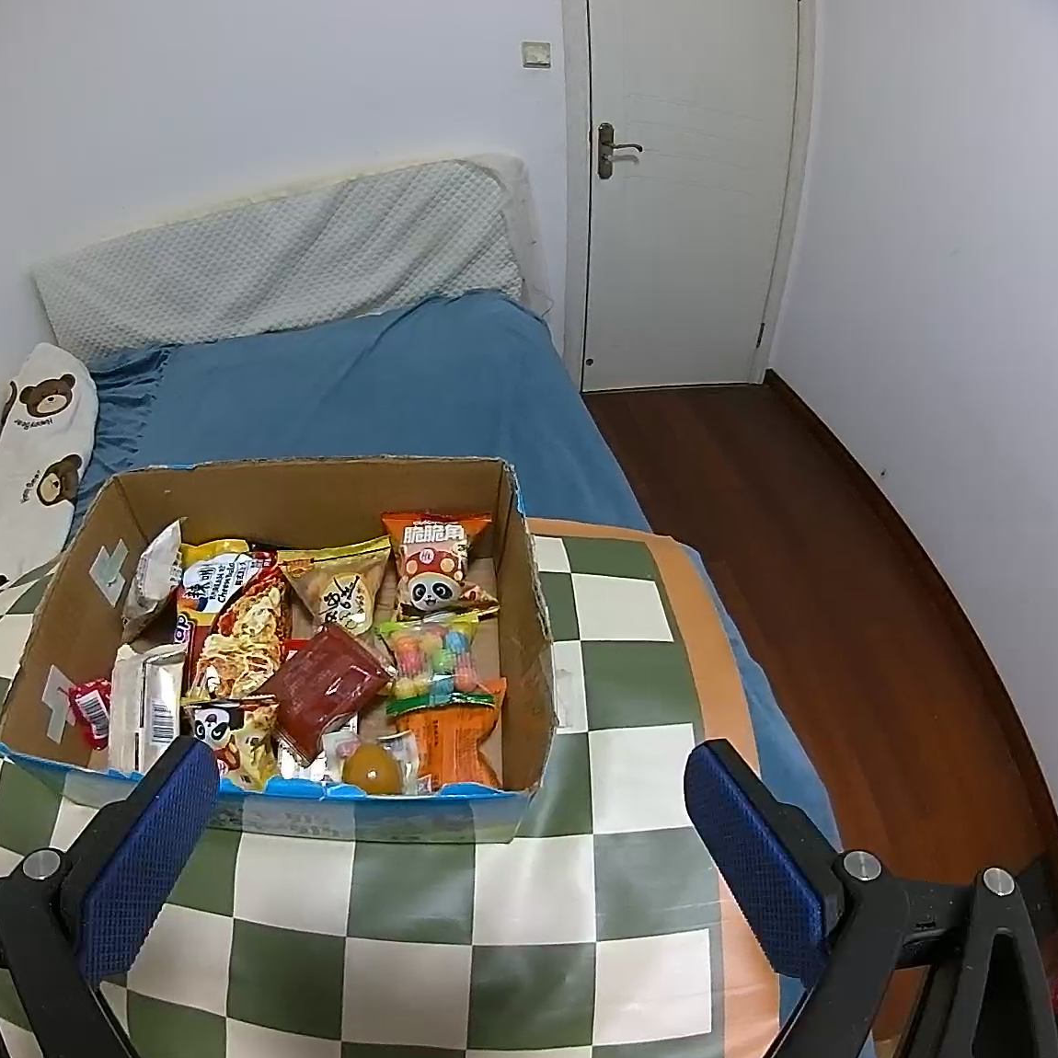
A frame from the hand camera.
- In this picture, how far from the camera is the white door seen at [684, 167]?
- Looks like 54.4 inches.
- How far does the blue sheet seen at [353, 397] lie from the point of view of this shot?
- It's roughly 49.3 inches from the lens.
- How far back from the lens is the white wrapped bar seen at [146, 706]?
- Roughly 13.2 inches.
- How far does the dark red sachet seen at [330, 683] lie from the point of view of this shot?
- Depth: 14.6 inches.
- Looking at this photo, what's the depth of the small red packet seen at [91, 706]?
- Depth: 13.9 inches.
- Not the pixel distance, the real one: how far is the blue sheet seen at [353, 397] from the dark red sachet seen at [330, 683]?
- About 40.0 inches, straight-line.
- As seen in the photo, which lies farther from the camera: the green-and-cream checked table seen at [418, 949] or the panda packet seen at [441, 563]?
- The panda packet is deeper.
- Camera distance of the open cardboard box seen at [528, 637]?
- Estimated at 13.9 inches.
